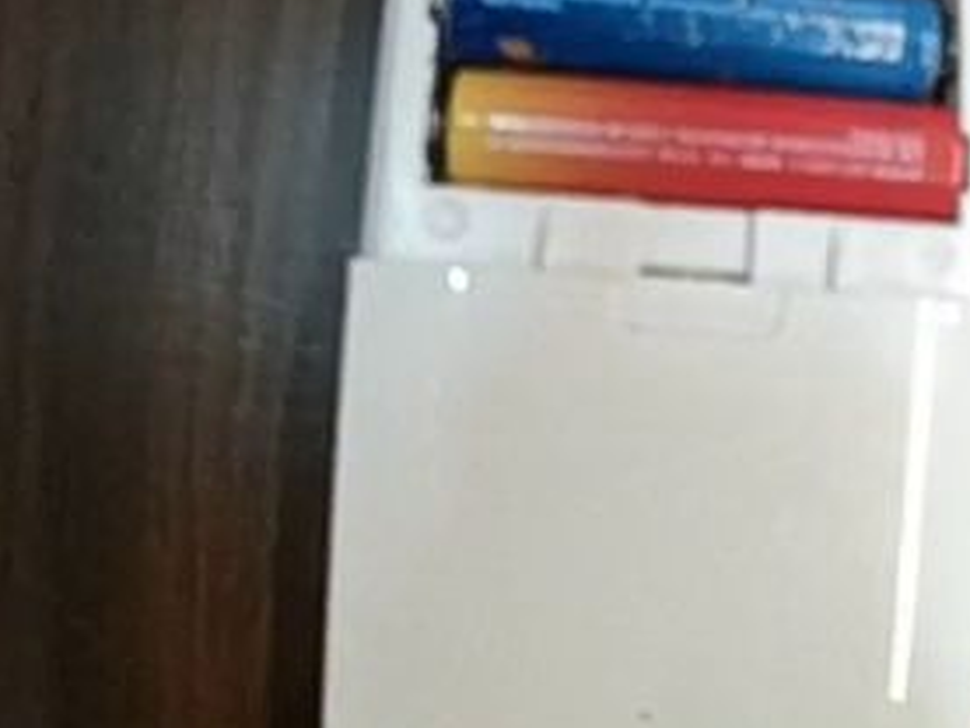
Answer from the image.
(1) Looking at this picture, how long is the red battery at x=667, y=141?
Solution: 43 mm
(2) From where this photo was taken, how far away is the blue battery at x=520, y=8?
Solution: 94 mm
